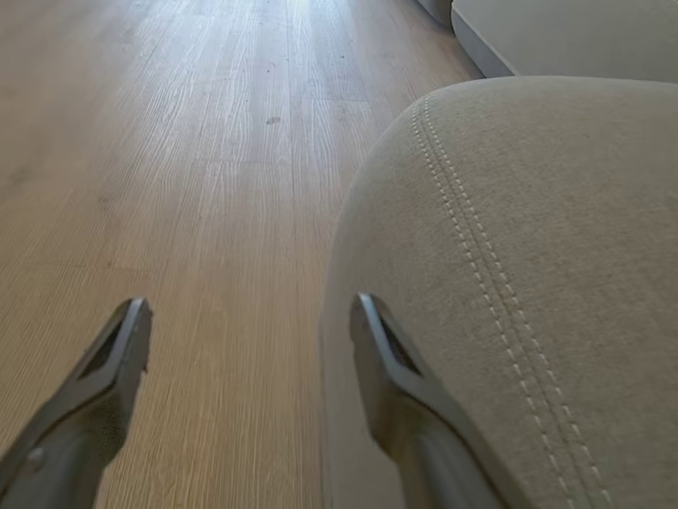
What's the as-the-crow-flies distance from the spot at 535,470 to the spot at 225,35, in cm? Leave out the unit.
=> 145.0
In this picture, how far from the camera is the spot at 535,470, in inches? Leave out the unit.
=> 6.2
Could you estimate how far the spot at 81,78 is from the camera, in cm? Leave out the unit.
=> 107.5
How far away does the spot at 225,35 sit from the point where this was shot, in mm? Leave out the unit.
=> 1376
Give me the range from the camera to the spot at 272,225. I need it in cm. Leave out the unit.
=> 76.0
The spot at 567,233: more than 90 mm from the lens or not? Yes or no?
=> Yes
